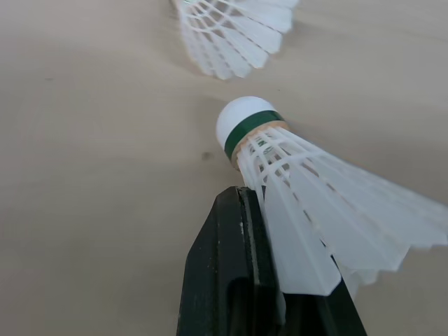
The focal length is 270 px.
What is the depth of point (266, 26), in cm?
13.4
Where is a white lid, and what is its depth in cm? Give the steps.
Position in the image: (241, 108)
Opposite edges: (216, 132), (263, 99)
Size in pixels = sqrt((263 - 216)**2 + (132 - 99)**2) = 57 px
Physical size ~ 2.2 cm
Distance = focal length * physical size / size in pixels = 270 * 2.2 / 57 = 10.4 cm
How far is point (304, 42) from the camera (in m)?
0.142
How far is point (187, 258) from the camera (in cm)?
6.3
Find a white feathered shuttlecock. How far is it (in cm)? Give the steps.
Position in the image: (231, 36)
Opposite edges: (183, 39), (281, 39)
Size in pixels = 281 - 183 = 98 px
Physical size ~ 4.9 cm
Distance = focal length * physical size / size in pixels = 270 * 4.9 / 98 = 13.5 cm
